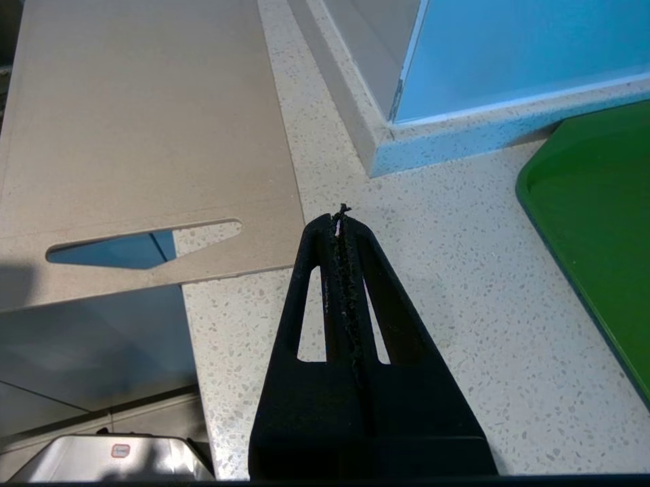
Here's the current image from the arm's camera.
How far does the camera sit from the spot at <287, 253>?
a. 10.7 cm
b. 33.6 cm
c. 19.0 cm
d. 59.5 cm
b.
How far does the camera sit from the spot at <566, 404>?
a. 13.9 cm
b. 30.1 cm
b.
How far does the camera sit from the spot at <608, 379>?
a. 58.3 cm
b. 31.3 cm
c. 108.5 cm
b.
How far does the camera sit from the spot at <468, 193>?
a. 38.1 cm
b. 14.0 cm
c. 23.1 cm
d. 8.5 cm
a.
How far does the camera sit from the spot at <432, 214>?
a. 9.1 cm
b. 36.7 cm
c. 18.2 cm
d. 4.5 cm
b.
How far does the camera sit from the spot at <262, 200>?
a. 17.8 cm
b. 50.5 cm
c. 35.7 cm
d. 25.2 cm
c.
